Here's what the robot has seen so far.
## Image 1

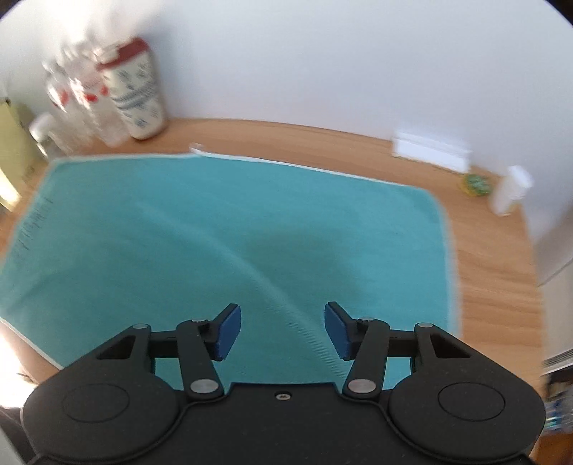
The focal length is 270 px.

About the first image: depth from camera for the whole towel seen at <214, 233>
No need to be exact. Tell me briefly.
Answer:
Estimated at 27 cm.
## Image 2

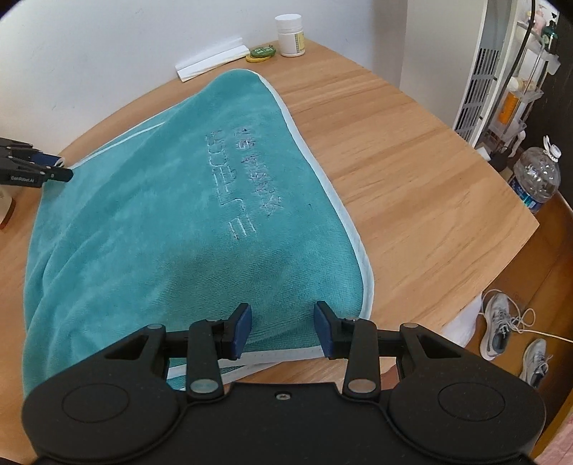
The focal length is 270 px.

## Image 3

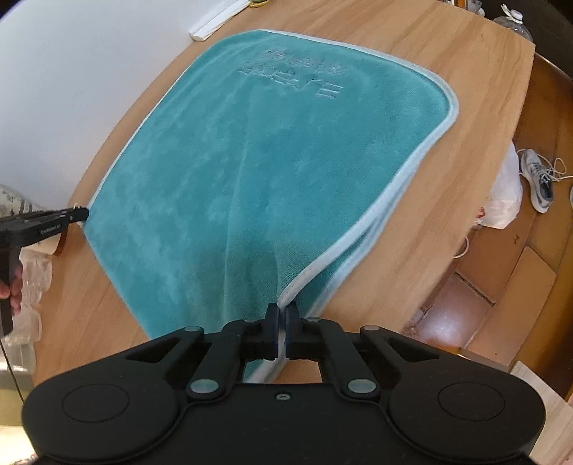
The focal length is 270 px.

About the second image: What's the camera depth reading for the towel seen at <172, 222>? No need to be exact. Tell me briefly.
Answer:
Estimated at 19 cm.
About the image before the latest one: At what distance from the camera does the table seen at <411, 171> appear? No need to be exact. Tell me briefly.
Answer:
19 cm or so.
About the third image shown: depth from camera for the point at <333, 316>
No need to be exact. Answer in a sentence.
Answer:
I'd estimate 17 cm.
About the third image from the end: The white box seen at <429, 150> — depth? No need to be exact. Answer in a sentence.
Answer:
The depth is 33 cm.
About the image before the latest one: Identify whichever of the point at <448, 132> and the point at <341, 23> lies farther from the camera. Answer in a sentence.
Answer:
It's the point at <341, 23>.
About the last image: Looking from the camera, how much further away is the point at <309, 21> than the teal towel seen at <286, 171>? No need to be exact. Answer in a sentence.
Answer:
Depth difference is 4 cm.
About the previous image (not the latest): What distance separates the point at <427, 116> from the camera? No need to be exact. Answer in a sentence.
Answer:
That's 22 cm.
